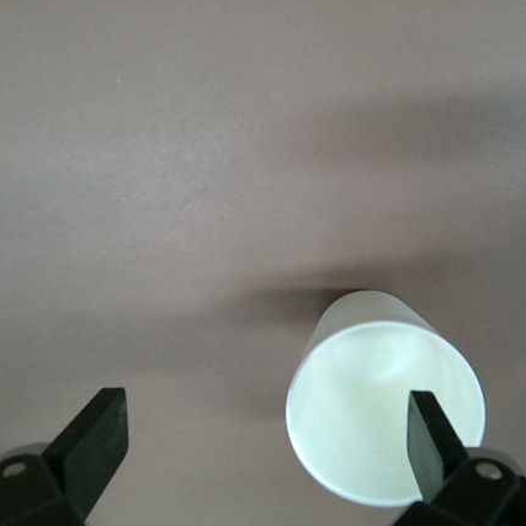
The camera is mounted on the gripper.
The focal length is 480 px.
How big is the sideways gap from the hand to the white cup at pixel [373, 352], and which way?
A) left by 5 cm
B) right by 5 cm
B) right by 5 cm

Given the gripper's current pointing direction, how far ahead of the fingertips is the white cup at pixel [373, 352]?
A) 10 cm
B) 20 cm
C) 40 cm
A) 10 cm

